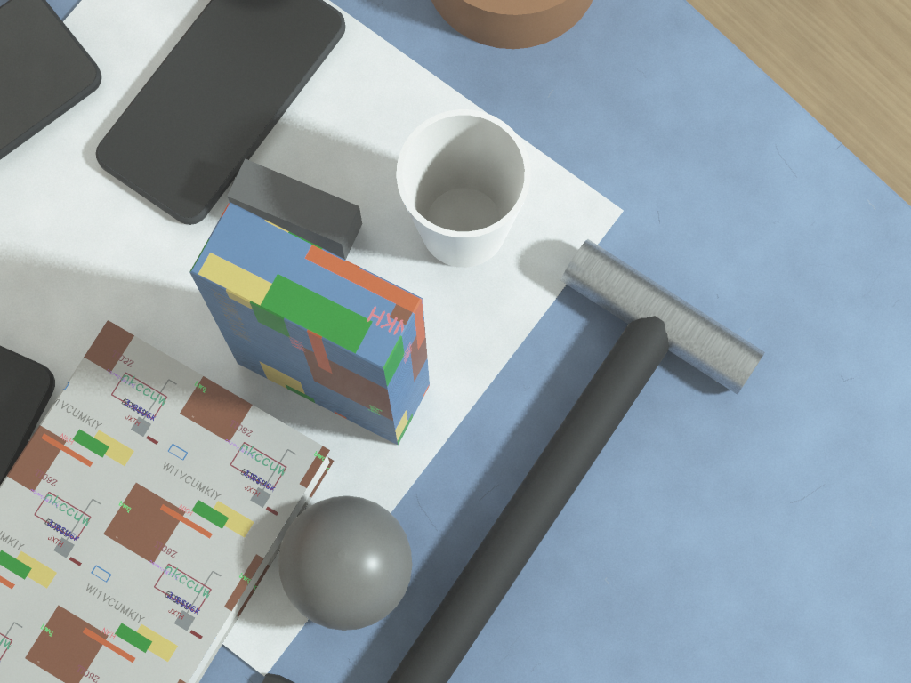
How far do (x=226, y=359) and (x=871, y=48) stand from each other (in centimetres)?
101.9

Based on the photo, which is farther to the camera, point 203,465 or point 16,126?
point 16,126

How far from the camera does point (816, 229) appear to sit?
3.414 ft

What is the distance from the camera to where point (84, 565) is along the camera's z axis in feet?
3.17

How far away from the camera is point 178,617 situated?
960mm

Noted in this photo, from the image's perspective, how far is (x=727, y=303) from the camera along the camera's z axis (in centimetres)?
103.1

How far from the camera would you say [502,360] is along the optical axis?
1023mm

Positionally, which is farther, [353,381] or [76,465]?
[76,465]

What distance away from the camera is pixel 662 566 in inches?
39.35

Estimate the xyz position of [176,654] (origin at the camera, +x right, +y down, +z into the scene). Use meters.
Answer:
(-0.138, 0.155, 0.956)

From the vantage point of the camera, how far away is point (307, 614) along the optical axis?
37.41 inches

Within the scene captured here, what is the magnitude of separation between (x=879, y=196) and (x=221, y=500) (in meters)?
0.39

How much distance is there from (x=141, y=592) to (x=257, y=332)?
0.518ft

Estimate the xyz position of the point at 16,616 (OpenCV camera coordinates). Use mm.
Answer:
(-218, 137, 960)

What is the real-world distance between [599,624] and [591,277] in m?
0.18

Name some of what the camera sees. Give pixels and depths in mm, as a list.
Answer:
- block (297, 207): 1009 mm
- ball (345, 563): 932 mm

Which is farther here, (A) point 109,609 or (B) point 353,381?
(A) point 109,609

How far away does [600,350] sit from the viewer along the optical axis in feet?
3.37
